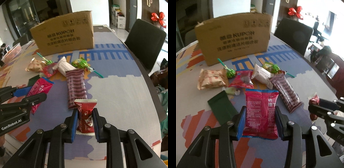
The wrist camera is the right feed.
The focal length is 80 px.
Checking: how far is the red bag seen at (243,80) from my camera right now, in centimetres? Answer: around 16.9 cm
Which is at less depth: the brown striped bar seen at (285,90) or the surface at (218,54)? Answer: the brown striped bar seen at (285,90)
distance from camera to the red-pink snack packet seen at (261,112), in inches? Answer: around 4.3 in
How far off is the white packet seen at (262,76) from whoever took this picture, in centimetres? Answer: around 18.2 cm
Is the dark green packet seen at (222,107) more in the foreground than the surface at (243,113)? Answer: no
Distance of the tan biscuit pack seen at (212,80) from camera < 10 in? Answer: yes
